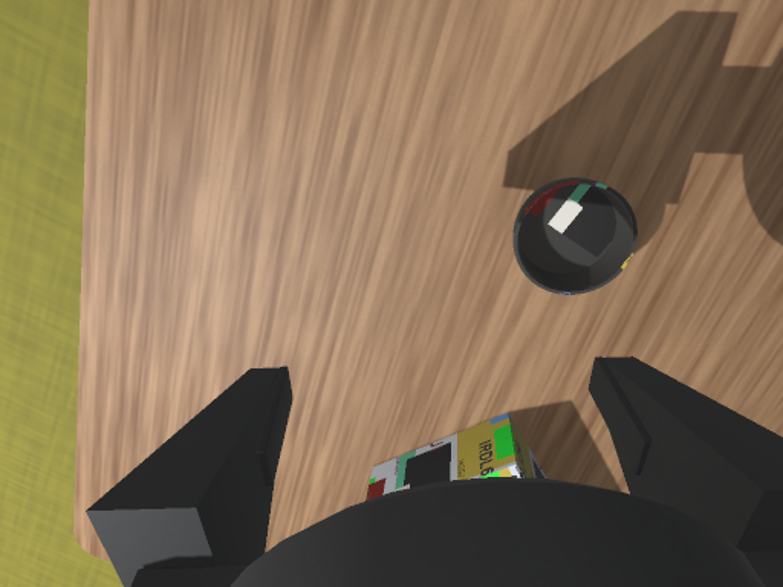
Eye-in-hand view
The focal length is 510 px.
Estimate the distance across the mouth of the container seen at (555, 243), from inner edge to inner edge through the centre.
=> 36 millimetres
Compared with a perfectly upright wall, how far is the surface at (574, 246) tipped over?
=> 90°
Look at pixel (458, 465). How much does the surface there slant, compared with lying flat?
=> 90°
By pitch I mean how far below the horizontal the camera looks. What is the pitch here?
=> 66°
